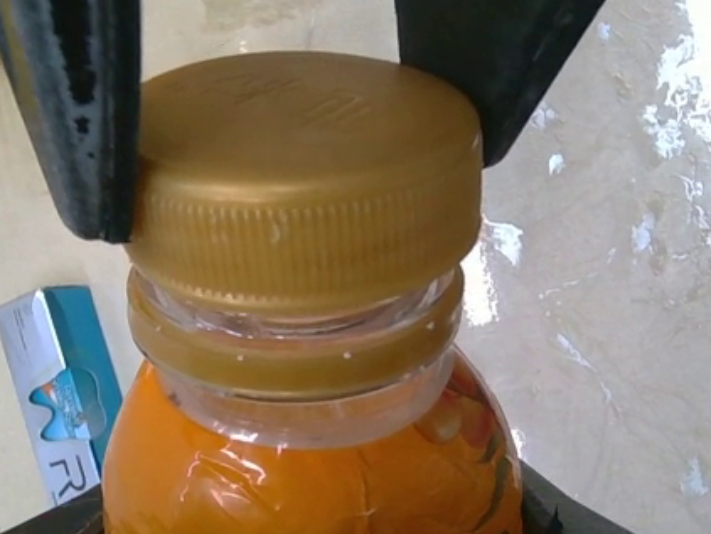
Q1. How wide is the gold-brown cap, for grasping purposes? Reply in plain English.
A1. 33 mm wide.

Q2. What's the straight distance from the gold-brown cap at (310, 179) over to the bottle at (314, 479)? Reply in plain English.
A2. That's roughly 33 mm.

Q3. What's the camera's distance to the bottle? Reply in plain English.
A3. 72 mm or so.

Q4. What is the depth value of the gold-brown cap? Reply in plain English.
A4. The camera is 56 mm from the gold-brown cap.

